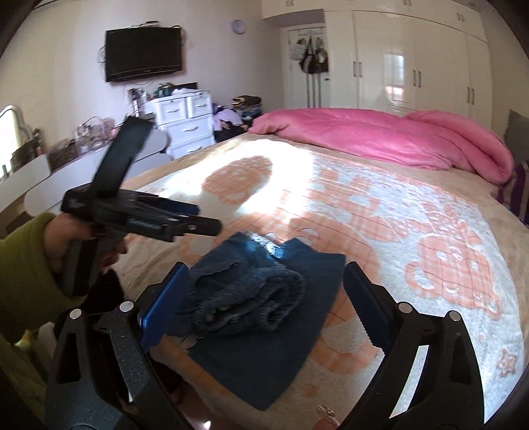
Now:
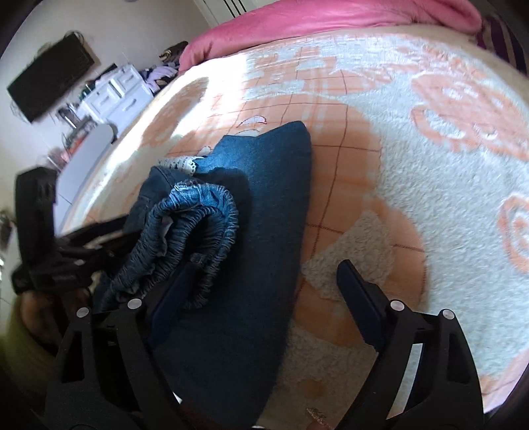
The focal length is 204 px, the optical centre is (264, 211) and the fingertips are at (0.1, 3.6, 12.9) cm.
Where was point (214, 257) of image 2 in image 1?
[285, 308]
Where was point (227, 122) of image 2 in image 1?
[292, 222]
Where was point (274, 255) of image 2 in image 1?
[310, 320]
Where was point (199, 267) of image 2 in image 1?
[273, 310]
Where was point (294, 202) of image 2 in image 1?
[329, 298]
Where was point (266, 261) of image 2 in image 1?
[305, 321]
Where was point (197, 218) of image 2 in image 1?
[279, 285]
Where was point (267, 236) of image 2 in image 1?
[311, 310]
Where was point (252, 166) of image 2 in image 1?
[311, 269]
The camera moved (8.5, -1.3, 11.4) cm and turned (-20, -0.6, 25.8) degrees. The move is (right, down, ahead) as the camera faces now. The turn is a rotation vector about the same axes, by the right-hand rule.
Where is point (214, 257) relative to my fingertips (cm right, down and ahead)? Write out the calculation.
In image 1: (285, 308)
Lens distortion: too large to triangulate
Depth by eye: about 12.3 cm
Right of the camera = (x - centre x) * depth / focal length = (214 - 264) * 12.3 / 204 = -3.0 cm
Down from the camera = (y - centre y) * depth / focal length = (257 - 211) * 12.3 / 204 = 2.8 cm
From the fingertips = (right, down, depth) - fingertips = (-3.0, 2.8, 12.3) - (0.1, 3.6, 12.9) = (-3.1, -0.8, -0.6) cm
Between the fingers? maybe
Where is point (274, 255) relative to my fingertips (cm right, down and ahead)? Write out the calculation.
In image 1: (310, 320)
Lens distortion: too large to triangulate
Depth by eye: about 12.6 cm
Right of the camera = (x - centre x) * depth / focal length = (274 - 264) * 12.6 / 204 = 0.6 cm
Down from the camera = (y - centre y) * depth / focal length = (255 - 211) * 12.6 / 204 = 2.7 cm
From the fingertips = (right, down, depth) - fingertips = (0.6, 2.7, 12.6) - (0.1, 3.6, 12.9) = (0.5, -0.9, -0.3) cm
Between the fingers? yes
